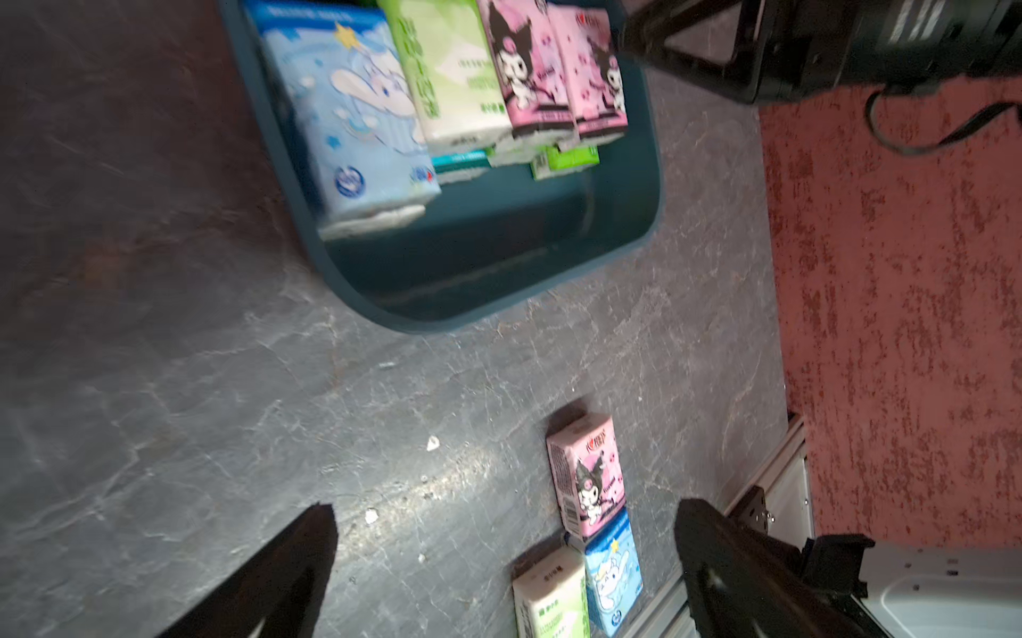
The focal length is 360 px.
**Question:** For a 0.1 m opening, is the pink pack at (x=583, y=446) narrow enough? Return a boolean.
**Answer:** true

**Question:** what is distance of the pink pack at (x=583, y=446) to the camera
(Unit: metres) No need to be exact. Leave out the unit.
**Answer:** 0.26

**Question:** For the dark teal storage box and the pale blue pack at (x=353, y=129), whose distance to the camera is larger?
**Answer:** dark teal storage box

